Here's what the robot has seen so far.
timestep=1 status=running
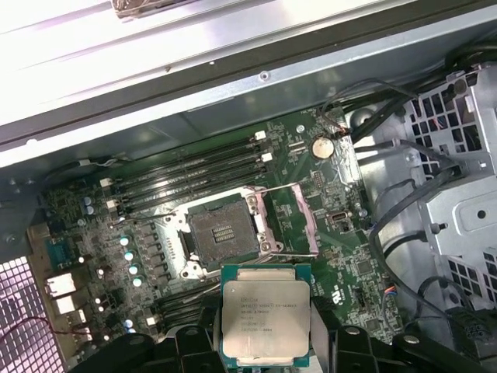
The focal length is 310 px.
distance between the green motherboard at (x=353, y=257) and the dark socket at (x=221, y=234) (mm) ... 132
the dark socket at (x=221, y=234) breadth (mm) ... 59
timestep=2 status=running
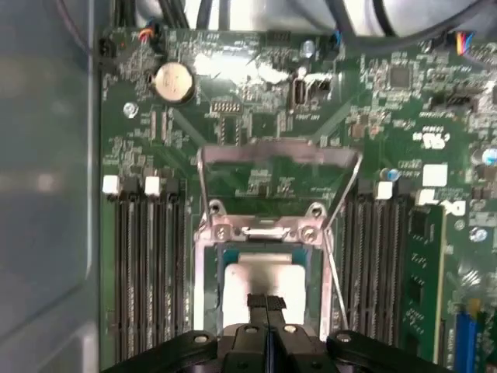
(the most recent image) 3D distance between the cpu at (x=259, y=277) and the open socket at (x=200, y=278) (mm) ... 33
